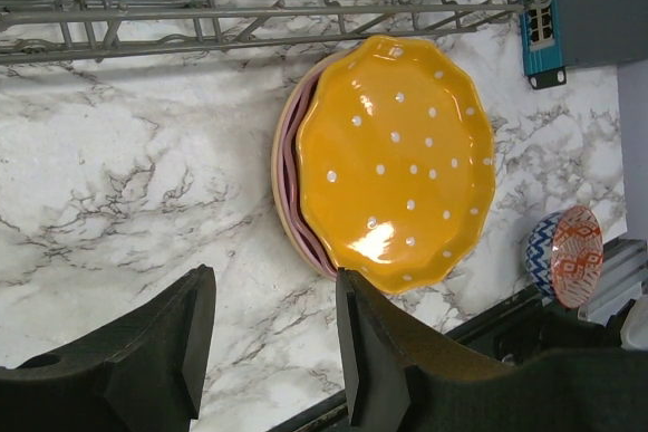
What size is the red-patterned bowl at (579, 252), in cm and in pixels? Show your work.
True size: about 10.6 cm
Edges: (564, 211), (564, 305)
Size in the image = 305 - 211 = 94 px
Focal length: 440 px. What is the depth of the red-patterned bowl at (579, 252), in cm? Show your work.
Depth = focal length * true size / size in the image = 440 * 10.6 / 94 = 49.6 cm
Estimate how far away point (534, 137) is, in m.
0.542
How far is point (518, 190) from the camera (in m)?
0.527
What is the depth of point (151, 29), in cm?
29.0
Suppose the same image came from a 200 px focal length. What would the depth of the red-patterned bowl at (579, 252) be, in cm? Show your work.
Depth = focal length * true size / size in the image = 200 * 10.6 / 94 = 22.6 cm
